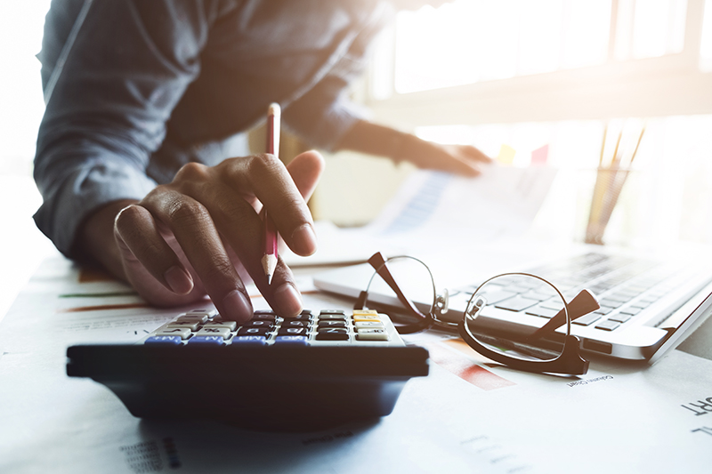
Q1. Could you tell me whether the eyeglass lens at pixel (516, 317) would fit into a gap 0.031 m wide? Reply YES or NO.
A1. NO.

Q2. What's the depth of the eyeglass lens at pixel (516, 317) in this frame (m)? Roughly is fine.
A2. Maybe 0.29 m.

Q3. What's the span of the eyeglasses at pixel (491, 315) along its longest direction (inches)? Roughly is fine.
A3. It's 5 in long.

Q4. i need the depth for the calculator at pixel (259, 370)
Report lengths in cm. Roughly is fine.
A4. I'd estimate 18 cm.

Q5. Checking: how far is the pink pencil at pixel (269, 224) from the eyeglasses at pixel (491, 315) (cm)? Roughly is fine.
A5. Around 14 cm, point to point.

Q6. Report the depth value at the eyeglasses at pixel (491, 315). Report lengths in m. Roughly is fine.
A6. Roughly 0.29 m from the viewpoint.

